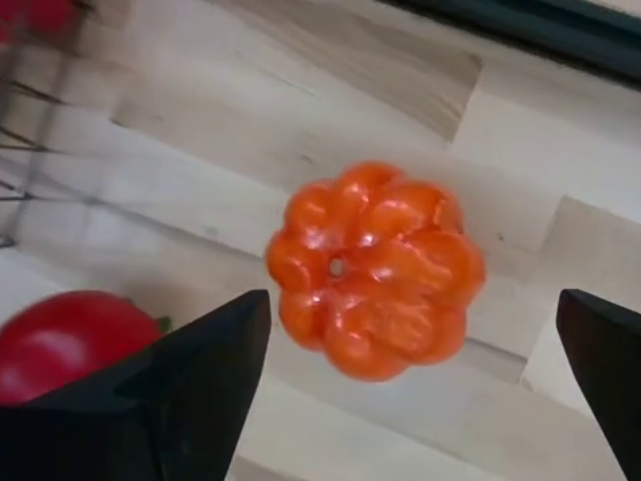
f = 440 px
sideways offset of the red round fruit located at (x=55, y=345) from fingertips: 14 centimetres to the left
left or right the orange fruit located at (x=375, y=269): left
axial distance tip to the orange fruit located at (x=375, y=269): 3 centimetres
tool-frame up/down offset to the red round fruit located at (x=55, y=345): 4 centimetres down
